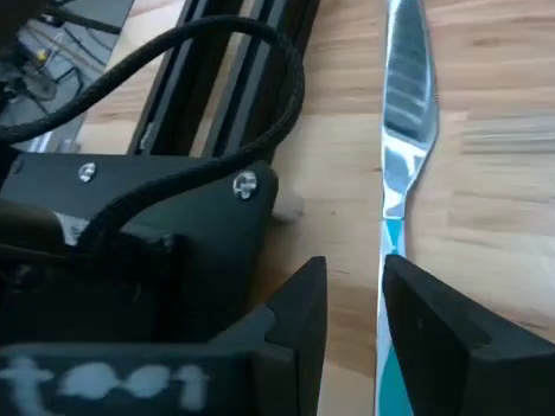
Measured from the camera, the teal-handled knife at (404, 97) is 14.0 centimeters away.
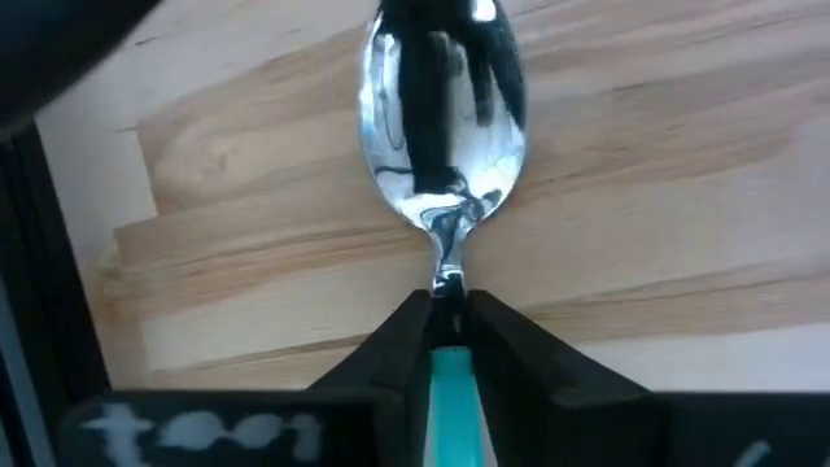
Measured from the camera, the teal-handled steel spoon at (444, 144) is 9.4 centimeters away.
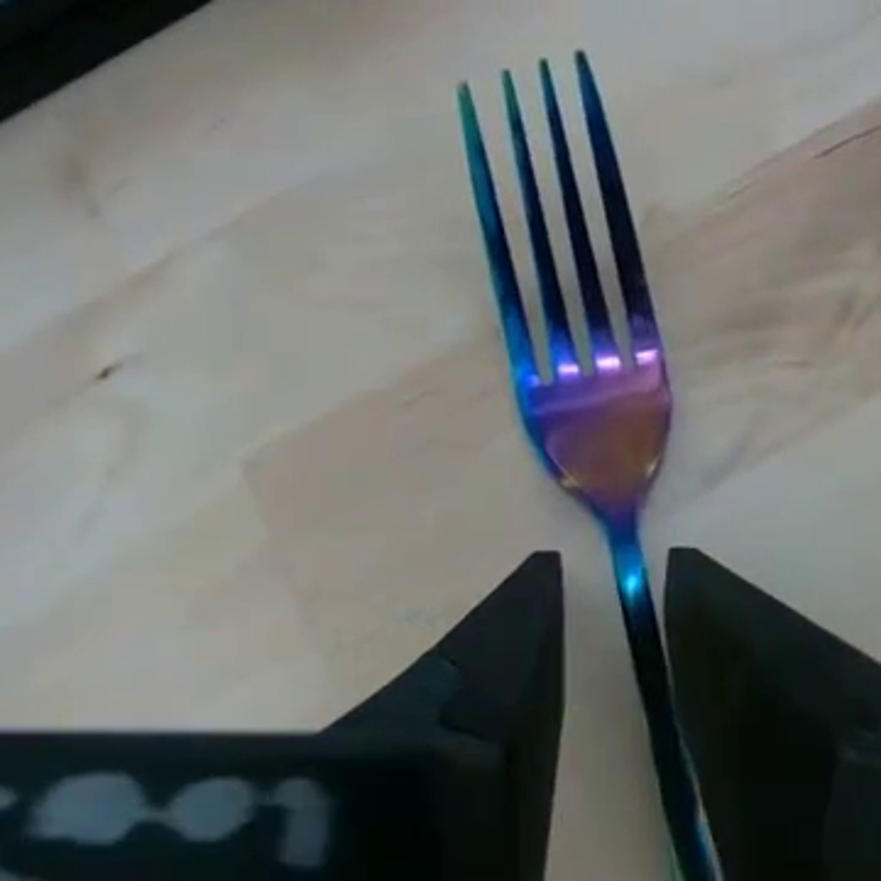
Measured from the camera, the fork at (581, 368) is 12.6 centimeters away.
